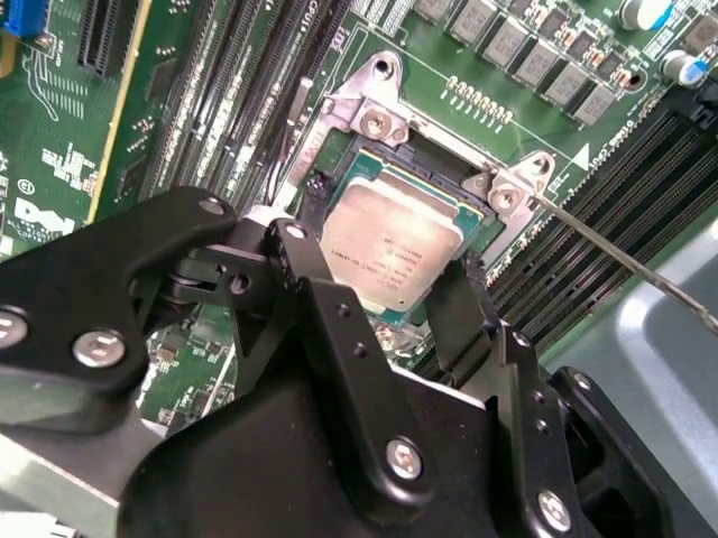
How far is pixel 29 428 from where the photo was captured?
0.06 meters

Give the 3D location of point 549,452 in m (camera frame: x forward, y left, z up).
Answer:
(0.081, -0.035, -0.034)

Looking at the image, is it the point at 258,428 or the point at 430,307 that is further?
the point at 430,307

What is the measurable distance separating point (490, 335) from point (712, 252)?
9.1 cm

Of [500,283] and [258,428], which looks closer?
[258,428]

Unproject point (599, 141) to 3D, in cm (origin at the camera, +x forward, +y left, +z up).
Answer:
(13.1, -7.2, 3.7)

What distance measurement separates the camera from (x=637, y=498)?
8.8 centimetres

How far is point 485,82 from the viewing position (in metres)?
0.12

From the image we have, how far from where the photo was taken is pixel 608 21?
0.11 meters

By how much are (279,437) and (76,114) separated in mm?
119

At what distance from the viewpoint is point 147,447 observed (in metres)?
0.06

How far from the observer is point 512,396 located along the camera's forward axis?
0.09m

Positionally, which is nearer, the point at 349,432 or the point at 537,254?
the point at 349,432

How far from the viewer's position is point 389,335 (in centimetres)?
17.0

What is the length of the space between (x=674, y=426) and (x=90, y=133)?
197 mm

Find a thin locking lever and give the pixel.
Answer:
[628, 263]

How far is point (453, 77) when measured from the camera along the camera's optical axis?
121 mm

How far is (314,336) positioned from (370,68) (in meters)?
0.08

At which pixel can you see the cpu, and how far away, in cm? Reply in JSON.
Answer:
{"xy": [393, 241], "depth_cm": 14.3}
